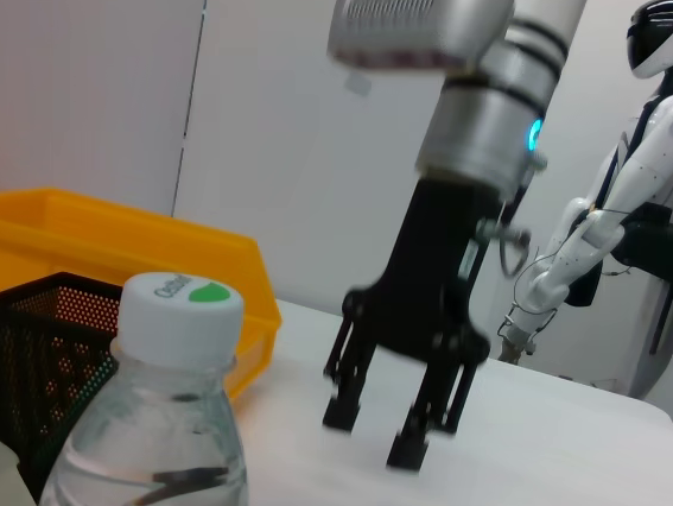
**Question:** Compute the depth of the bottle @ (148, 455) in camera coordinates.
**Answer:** 17.9 centimetres

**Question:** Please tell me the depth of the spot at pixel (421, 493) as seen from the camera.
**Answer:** 45.8 centimetres

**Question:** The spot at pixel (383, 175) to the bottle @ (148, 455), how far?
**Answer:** 63.7 centimetres

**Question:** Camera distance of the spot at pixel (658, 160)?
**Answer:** 163.3 centimetres

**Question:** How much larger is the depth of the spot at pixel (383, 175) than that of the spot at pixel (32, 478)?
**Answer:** 44.3 centimetres

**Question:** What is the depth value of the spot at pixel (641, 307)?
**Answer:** 191.7 centimetres

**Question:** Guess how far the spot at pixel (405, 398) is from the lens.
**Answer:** 60.2 centimetres

